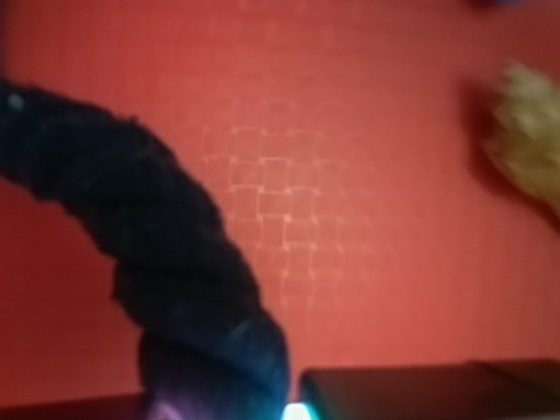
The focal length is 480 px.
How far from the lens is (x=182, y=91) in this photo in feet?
0.432

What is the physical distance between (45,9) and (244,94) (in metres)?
0.057

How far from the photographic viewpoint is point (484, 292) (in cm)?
15.3

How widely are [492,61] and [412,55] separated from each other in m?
0.027

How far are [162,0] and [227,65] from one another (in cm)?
2.4

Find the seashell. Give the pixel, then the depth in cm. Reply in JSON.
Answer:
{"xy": [559, 156], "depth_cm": 13.0}

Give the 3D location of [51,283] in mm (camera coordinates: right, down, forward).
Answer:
(-63, 20, 124)

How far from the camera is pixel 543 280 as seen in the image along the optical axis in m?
0.157

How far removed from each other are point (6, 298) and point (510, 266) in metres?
0.152

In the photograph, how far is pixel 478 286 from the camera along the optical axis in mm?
152

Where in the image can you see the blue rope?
[156, 237]

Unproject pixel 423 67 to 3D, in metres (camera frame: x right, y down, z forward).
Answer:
(0.042, -0.042, 0.147)

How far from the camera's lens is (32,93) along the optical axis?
11.9 centimetres

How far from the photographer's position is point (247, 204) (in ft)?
0.446

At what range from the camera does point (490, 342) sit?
0.504 ft

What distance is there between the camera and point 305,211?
0.140 meters
